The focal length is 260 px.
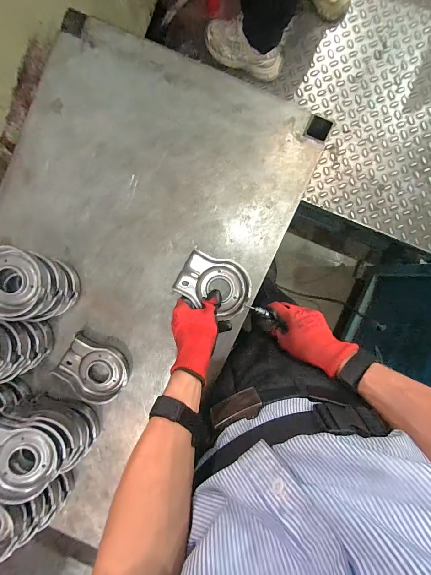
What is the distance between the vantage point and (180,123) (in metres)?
0.438

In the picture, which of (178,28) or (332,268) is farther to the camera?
(332,268)

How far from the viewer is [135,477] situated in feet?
0.829

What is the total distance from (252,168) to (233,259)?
15.8 cm

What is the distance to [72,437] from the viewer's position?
1.385 ft

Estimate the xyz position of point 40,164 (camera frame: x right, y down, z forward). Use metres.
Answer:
(-0.308, -0.216, 0.456)

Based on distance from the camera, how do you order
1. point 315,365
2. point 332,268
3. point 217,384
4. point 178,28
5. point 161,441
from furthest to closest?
point 332,268
point 178,28
point 217,384
point 315,365
point 161,441

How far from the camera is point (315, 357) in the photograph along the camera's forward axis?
1.277 feet

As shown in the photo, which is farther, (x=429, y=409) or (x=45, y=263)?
(x=45, y=263)

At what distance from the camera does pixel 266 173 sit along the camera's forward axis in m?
0.445

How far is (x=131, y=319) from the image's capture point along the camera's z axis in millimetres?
469

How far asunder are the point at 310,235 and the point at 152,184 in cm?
89.6

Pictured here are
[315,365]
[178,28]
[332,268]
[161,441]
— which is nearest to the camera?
[161,441]

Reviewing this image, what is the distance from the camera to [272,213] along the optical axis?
450 mm

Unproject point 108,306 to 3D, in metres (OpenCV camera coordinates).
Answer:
(-0.195, 0.035, 0.472)

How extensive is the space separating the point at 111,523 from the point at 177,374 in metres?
0.145

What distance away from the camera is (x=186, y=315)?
15.00 inches

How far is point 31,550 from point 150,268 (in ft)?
5.876

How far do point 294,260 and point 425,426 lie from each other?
91.5 cm

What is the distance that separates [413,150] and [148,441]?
1.099 metres

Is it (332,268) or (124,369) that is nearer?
(124,369)

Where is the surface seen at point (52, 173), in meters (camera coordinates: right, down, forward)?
(-0.285, -0.200, 0.455)

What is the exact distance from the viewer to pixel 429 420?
0.290 m
